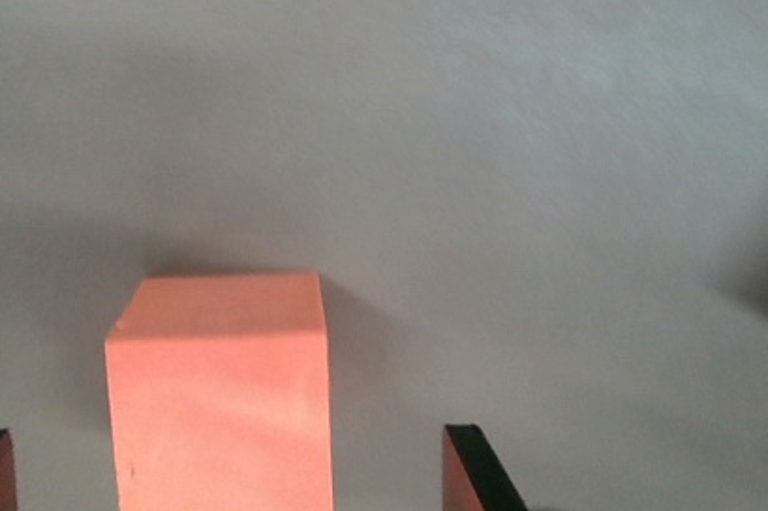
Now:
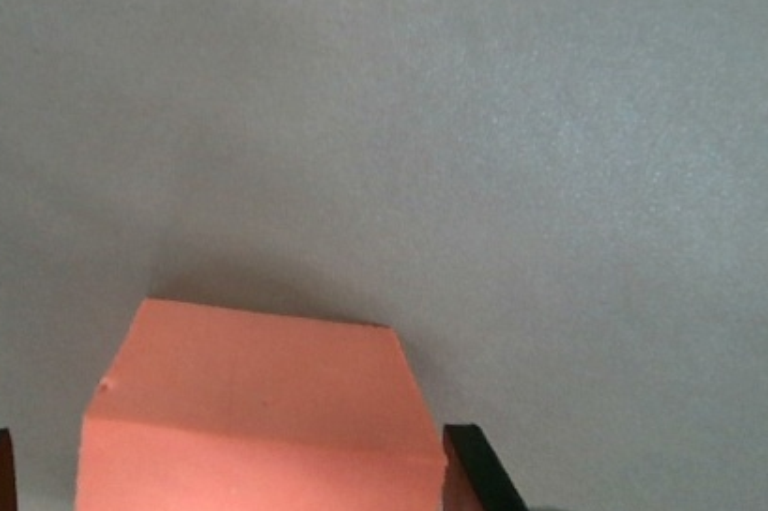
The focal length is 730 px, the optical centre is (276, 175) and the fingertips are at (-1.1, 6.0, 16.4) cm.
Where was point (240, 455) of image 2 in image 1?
[206, 350]
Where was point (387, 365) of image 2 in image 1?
[307, 292]
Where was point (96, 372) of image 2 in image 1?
[111, 321]
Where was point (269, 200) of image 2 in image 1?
[222, 197]
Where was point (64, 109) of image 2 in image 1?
[68, 150]
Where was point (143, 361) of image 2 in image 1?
[145, 311]
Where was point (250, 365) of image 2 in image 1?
[216, 304]
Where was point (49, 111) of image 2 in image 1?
[58, 153]
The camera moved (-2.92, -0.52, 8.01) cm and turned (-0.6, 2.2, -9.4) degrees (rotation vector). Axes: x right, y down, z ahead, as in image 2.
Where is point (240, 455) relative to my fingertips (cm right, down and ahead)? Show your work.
In image 1: (206, 350)
Lens distortion: small
With the camera's turn undone = (206, 350) rotated by (0.6, -2.2, 9.4) degrees = (151, 327)
Parallax in y = 327 - 455 = -128 px
Pixels from centre = 327 - 175 = 152 px
Depth = (focal length * move down - pixels from centre * move ahead) / parallax = (730 * (-0.52) - 152 * 8.01) / (-128) = (-379.6 - 1217.52) / (-128) = -1597.12 / (-128) = 12.5 cm
Right of the camera = (x - centre x) * depth / focal length = (240 - 276) * 12.5 / 730 = -0.6 cm
Down from the camera = (y - centre y) * depth / focal length = (455 - 175) * 12.5 / 730 = 4.8 cm
From the fingertips = (right, down, depth) - fingertips = (-0.6, 4.8, 12.5) - (-1.1, 6.0, 16.4) = (0.5, -1.2, -3.9) cm
Would closing now pinch that exact spot? maybe
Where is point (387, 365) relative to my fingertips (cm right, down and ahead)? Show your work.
In image 1: (307, 292)
Lens distortion: small
With the camera's turn undone = (307, 292) rotated by (0.6, -2.2, 9.4) degrees = (260, 285)
Parallax in x = 260 - 387 = -127 px
Pixels from centre = 260 - 276 = -16 px
Depth = (focal length * move right - pixels from centre * move ahead) / parallax = (730 * (-2.92) - (-16) * 8.01) / (-127) = (-2131.6 - (-128.16)) / (-127) = -2003.44 / (-127) = 15.8 cm
Right of the camera = (x - centre x) * depth / focal length = (387 - 276) * 15.8 / 730 = 2.4 cm
Down from the camera = (y - centre y) * depth / focal length = (365 - 175) * 15.8 / 730 = 4.1 cm
From the fingertips = (right, down, depth) - fingertips = (2.4, 4.1, 15.8) - (-1.1, 6.0, 16.4) = (3.5, -1.9, -0.6) cm
Would closing now pinch that exact spot? no
